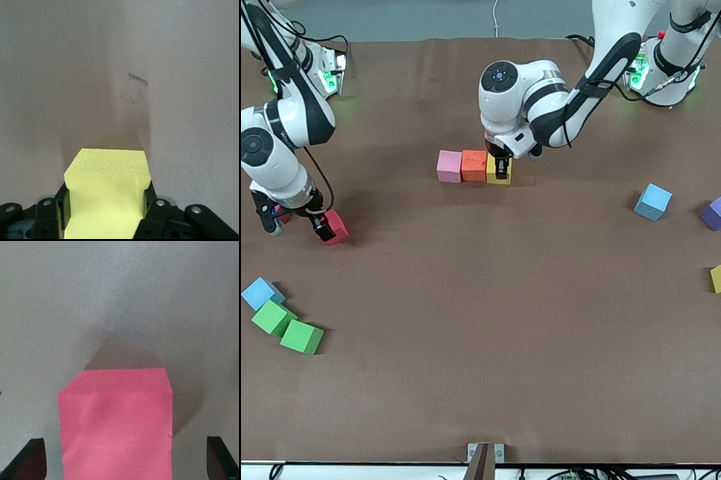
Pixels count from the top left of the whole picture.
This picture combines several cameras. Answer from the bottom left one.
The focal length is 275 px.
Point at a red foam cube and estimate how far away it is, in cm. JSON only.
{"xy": [116, 433], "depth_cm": 14.0}
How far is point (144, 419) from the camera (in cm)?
13.9
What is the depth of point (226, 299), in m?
0.192
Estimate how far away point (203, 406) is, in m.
0.200
